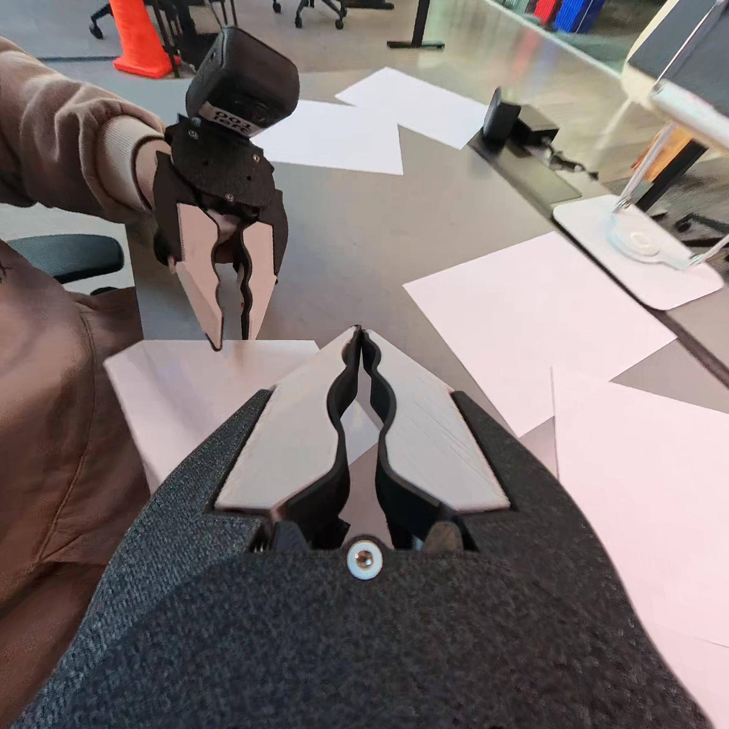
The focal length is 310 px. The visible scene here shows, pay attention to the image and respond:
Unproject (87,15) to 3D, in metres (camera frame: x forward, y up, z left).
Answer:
(2.315, 2.642, 2.094)

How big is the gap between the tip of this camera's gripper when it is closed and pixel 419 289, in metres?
0.253

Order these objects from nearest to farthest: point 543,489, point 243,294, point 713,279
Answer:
point 543,489, point 243,294, point 713,279

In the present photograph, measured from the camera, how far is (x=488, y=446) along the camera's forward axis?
78mm

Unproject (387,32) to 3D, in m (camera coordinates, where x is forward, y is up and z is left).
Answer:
(2.848, 3.095, -0.210)

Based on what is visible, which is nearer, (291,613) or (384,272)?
(291,613)

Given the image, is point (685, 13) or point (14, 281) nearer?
point (14, 281)

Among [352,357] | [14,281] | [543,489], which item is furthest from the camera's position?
[14,281]

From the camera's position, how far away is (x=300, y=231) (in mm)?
411

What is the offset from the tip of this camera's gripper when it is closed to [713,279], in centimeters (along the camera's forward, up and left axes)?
(29.7, 11.1, -51.3)

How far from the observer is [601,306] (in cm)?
40.2

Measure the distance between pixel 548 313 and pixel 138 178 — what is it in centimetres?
45.3

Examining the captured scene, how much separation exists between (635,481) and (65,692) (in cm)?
39.4

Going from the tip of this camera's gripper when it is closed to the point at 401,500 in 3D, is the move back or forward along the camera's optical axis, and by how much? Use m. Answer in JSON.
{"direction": "back", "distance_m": 0.082}

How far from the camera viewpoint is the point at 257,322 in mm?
244

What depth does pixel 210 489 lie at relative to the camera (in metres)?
0.067

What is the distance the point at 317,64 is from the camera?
232.1cm

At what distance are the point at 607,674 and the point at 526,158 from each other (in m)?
0.737

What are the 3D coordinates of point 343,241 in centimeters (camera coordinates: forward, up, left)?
(41.0, 16.5, 2.9)

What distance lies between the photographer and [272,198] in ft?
0.822

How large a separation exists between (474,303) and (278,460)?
0.360 metres

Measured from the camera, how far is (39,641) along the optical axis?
0.211 metres

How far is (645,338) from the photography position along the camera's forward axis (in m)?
0.383

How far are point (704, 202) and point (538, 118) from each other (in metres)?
2.347

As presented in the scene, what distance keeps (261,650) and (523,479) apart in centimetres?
5.9

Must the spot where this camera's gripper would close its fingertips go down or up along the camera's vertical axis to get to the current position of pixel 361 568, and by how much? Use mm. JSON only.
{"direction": "down", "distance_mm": 50}

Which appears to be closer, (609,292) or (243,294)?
(243,294)
